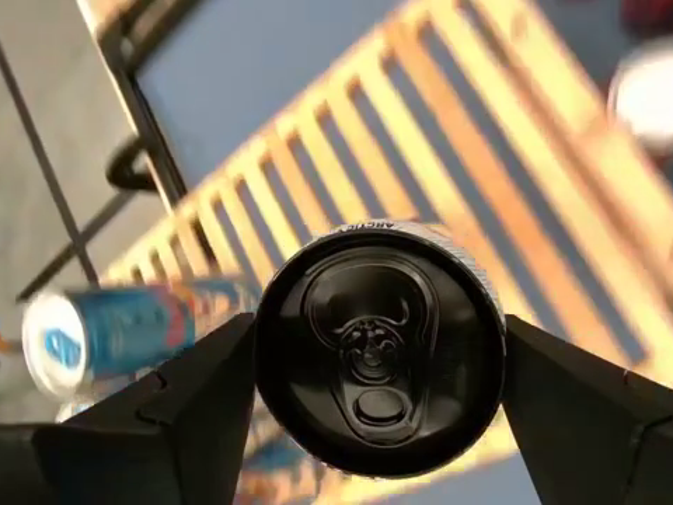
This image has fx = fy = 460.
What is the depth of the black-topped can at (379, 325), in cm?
10.1
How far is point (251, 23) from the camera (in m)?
0.521
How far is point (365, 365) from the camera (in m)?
0.097
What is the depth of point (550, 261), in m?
0.243
